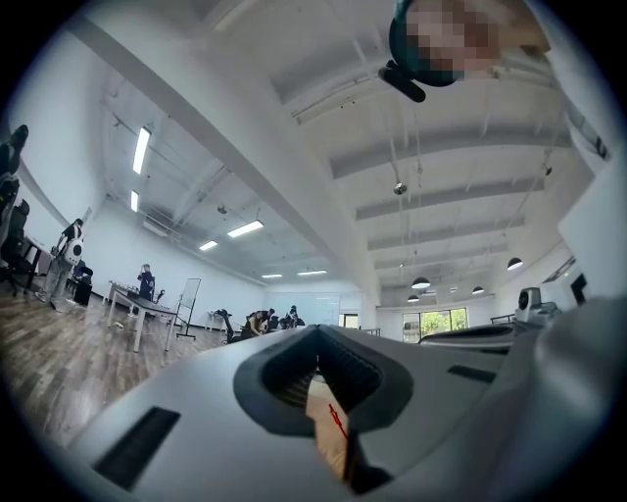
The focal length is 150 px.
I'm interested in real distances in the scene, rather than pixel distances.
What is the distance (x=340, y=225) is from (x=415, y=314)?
548.8cm

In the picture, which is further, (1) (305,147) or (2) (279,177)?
(1) (305,147)

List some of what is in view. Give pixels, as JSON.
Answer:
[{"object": "red stick", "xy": [337, 420]}]

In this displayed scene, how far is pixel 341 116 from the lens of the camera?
5.517 feet

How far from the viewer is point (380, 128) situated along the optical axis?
5.759 ft

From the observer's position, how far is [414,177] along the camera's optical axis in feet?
7.982

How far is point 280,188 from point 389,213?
2849mm

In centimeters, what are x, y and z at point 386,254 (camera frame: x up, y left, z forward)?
(-12.0, -254.9, 487.9)

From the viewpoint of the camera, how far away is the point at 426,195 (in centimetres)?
278.3

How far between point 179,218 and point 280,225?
350.0 cm

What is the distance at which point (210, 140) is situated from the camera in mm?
805

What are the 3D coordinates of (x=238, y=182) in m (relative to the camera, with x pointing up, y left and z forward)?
(1.463, 1.608, 2.811)

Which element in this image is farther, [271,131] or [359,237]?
[359,237]

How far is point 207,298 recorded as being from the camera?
5051mm

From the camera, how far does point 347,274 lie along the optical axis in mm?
3082

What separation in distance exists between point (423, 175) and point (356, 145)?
154.4cm

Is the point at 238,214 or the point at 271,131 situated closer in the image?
the point at 271,131

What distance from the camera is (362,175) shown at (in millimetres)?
2607
